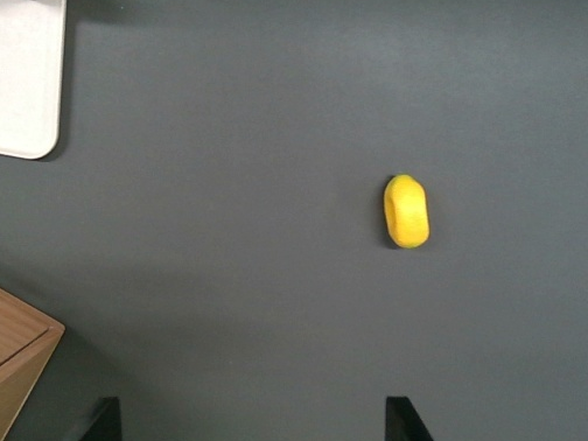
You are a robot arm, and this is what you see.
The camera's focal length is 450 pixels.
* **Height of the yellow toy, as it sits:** 1.8 inches.
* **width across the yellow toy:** 1.7 inches.
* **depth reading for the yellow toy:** 19.5 inches.
